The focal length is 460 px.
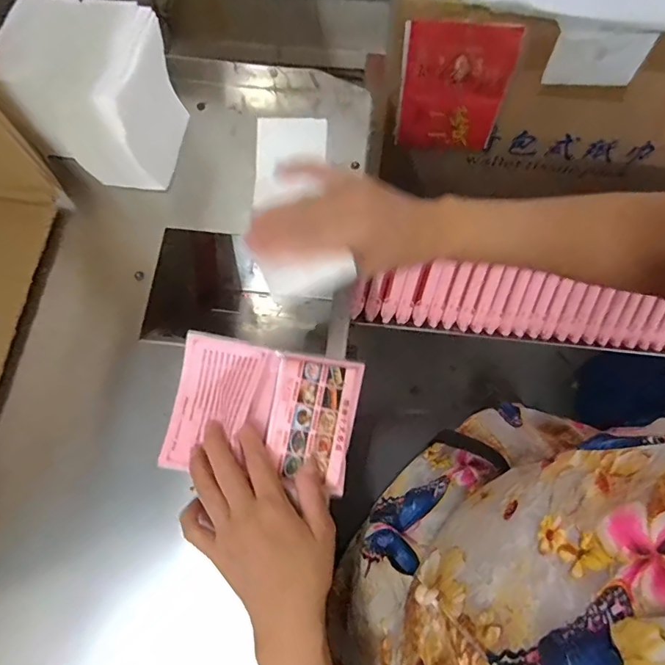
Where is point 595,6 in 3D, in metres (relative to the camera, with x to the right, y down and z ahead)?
(0.385, -0.472, 0.672)

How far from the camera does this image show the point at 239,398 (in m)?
0.42

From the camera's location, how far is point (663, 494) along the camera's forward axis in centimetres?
19.5

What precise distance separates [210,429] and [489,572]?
26.0 centimetres

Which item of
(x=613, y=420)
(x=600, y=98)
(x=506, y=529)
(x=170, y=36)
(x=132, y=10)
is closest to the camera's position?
(x=506, y=529)

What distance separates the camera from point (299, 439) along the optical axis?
397 mm

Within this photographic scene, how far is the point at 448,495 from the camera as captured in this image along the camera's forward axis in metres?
0.39

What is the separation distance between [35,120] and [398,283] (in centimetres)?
38.8

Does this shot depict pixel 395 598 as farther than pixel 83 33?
No

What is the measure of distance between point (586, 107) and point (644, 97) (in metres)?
0.06

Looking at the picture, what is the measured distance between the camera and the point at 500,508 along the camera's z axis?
28.2cm

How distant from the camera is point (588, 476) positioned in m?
0.23

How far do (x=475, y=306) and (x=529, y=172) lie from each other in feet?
0.99

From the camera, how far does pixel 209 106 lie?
527 mm

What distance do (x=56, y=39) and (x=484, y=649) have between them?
54.6 cm

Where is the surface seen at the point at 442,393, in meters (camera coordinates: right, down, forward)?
(0.291, 0.163, 1.182)

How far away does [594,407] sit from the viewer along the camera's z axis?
3.457ft

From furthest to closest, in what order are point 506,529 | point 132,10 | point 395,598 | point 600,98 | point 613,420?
1. point 613,420
2. point 600,98
3. point 132,10
4. point 395,598
5. point 506,529

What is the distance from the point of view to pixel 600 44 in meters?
0.49

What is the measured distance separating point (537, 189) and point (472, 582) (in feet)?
2.12

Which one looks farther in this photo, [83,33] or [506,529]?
[83,33]

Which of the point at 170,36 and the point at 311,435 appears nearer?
the point at 311,435

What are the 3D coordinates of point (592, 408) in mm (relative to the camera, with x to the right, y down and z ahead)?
(623, 184, 1057)
